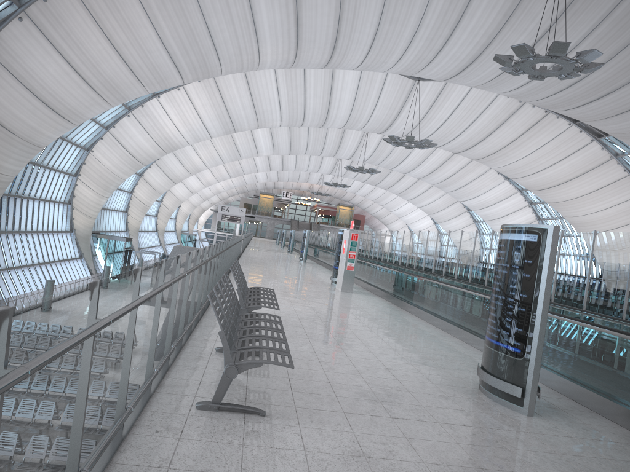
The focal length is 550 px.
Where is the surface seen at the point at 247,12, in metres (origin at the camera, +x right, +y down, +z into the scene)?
(-3.09, -10.16, 24.79)

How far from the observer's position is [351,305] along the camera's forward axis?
12860 mm

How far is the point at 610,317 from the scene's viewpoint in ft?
25.7

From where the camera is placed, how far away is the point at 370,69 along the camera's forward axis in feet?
106

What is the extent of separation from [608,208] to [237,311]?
161 ft

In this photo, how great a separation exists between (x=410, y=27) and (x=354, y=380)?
24092 mm

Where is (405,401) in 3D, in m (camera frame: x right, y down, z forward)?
(0.86, 1.59, 5.22)

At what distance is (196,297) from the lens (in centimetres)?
822

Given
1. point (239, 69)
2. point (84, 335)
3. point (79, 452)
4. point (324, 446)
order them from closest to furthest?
point (84, 335) → point (79, 452) → point (324, 446) → point (239, 69)

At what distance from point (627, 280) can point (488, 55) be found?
2299 centimetres

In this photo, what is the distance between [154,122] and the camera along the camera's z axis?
138ft

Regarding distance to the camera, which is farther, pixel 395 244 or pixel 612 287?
pixel 395 244

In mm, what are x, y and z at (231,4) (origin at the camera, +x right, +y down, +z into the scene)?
(-3697, -10273, 24198)

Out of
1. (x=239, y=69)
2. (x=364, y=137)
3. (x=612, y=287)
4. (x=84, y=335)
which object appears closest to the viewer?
(x=84, y=335)

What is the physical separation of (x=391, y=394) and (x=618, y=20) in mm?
25868

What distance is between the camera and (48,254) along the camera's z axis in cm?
3878

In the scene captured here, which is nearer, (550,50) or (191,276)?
(191,276)

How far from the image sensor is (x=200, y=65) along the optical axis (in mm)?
28086

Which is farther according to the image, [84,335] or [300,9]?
[300,9]

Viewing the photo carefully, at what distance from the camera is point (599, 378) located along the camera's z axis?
6.03 m

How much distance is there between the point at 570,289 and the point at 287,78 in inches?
1356

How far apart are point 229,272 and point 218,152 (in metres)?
47.0

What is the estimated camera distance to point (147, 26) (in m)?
24.2
